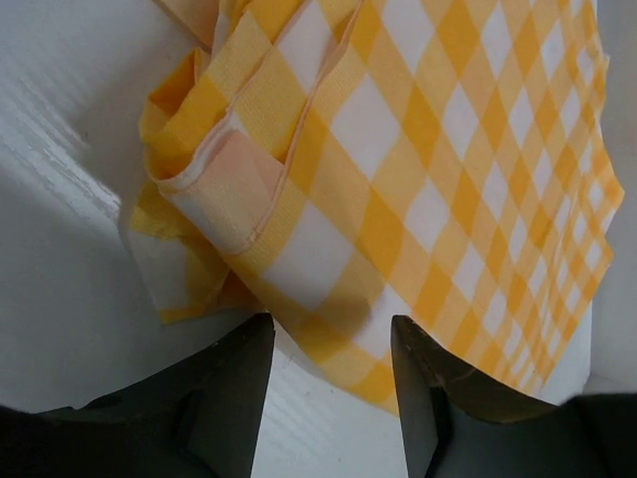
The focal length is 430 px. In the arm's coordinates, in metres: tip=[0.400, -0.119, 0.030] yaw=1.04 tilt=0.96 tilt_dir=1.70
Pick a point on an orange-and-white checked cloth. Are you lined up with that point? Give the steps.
Orange-and-white checked cloth: pixel (380, 159)
Where the gripper would land if it went straight down: (327, 312)
Error right in the image ~ 0.033 m
Error up in the image ~ 0.050 m
Image right, in the arm's axes = (cos(yaw), sin(yaw)) = (cos(1.04), sin(1.04)) = (0.506, 0.862)
Image up, in the arm's axes = (-sin(yaw), cos(yaw)) = (-0.862, 0.506)
Move = error right * image right + error up * image up = 0.033 * (0.506, 0.862) + 0.050 * (-0.862, 0.506) = (-0.026, 0.054) m
Goal = tip + move = (0.400, -0.119) + (-0.026, 0.054) = (0.374, -0.065) m
Length of the move = sqrt((-0.026)**2 + 0.054**2) = 0.060 m
Lined up (within 0.02 m)? 0.060 >= 0.02, so no
